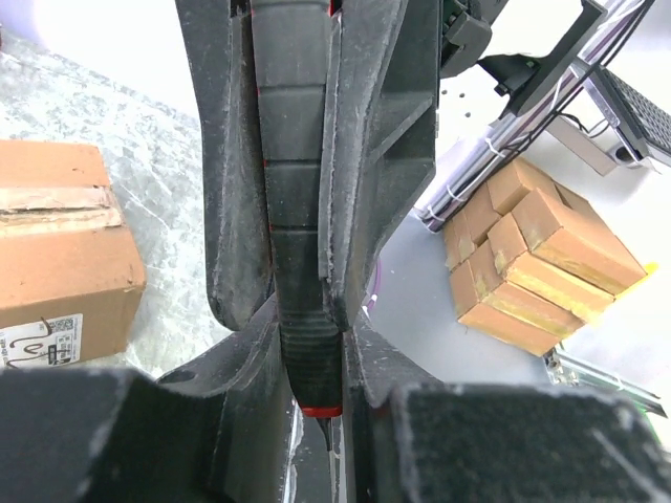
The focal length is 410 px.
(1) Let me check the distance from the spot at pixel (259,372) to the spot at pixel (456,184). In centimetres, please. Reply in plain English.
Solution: The actual distance between the spot at pixel (259,372) and the spot at pixel (456,184) is close to 71.0 centimetres.
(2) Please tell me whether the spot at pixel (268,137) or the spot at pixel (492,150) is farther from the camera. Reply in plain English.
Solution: Looking at the spot at pixel (268,137) and the spot at pixel (492,150), the one further back is the spot at pixel (492,150).
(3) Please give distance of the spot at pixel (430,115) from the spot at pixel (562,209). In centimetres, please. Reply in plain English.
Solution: The real-world distance between the spot at pixel (430,115) and the spot at pixel (562,209) is approximately 54.7 centimetres.
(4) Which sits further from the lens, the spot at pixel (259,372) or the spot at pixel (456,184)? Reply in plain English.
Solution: Comparing the spot at pixel (456,184) with the spot at pixel (259,372), the object at greater depth is the spot at pixel (456,184).
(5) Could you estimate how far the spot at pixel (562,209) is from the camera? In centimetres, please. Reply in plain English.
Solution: From where the picture was taken, the spot at pixel (562,209) is about 58.6 centimetres away.
